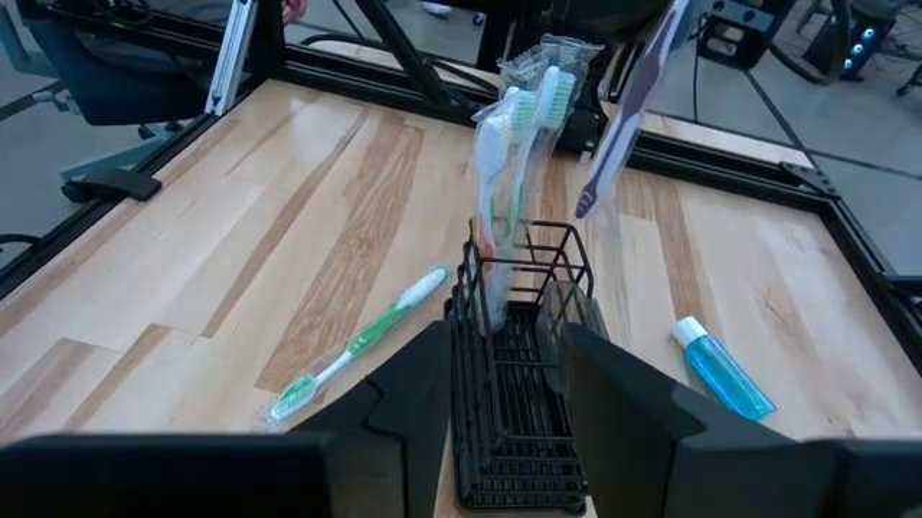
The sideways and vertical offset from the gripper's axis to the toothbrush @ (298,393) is twelve centimetres left and thirteen centimetres down.
